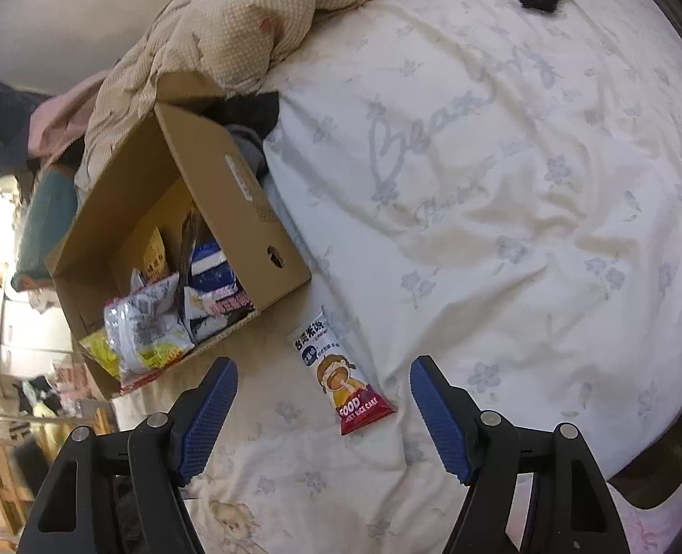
Q: Estimate the distance between the camera and the point at (250, 120). I need it in centimetres.
A: 30
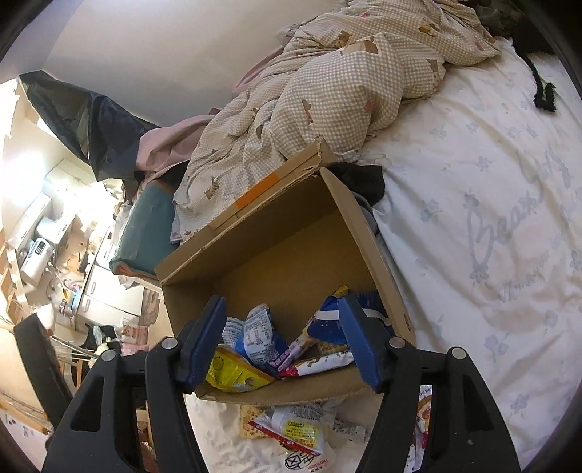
Q: Estimate the distance between the camera and the point at (263, 81). I need it in centimetres.
A: 51
